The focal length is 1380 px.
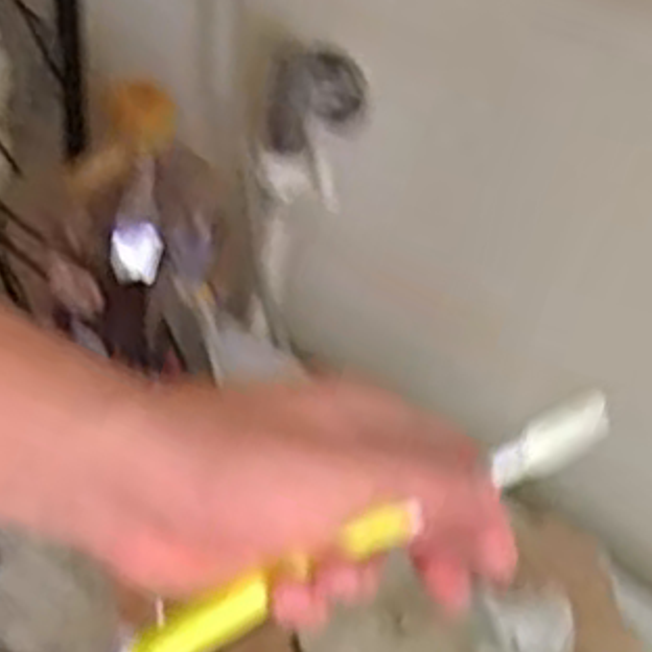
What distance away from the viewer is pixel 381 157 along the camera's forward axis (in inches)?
32.03

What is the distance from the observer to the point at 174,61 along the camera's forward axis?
85.8 centimetres

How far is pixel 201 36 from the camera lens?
0.844m

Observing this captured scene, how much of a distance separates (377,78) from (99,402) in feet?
1.459

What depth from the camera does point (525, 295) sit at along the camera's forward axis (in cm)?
81.2

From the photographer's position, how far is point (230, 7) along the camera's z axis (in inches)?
32.48

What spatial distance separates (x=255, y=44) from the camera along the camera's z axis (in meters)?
0.826

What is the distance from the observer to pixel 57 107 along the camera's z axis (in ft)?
2.910

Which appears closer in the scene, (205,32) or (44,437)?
(44,437)

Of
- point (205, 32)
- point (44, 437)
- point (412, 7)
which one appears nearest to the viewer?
point (44, 437)

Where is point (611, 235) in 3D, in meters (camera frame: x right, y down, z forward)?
(0.157, -0.049, 0.774)

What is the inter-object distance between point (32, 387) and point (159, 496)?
0.159 feet

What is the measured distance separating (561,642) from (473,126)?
287mm

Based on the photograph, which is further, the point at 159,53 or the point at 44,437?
the point at 159,53

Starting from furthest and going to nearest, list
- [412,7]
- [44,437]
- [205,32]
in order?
[205,32], [412,7], [44,437]

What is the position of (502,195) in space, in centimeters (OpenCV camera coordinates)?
(9.9, -7.3, 79.0)

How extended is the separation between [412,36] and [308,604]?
0.401m

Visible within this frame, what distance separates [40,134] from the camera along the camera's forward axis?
89.4 cm

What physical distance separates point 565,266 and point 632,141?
0.088 m

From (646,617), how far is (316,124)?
346mm

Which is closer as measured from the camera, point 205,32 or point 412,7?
point 412,7

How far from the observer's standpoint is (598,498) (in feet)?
2.869

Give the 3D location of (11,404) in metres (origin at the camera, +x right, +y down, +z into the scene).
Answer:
(-0.090, 0.022, 0.393)
